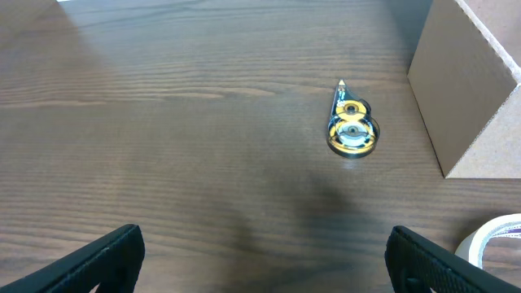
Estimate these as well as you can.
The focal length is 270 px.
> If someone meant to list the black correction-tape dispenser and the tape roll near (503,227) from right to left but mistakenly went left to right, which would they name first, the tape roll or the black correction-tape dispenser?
the black correction-tape dispenser
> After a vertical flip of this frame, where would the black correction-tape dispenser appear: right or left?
right
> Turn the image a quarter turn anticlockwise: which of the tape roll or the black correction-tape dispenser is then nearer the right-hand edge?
the tape roll
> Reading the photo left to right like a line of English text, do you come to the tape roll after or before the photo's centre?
after
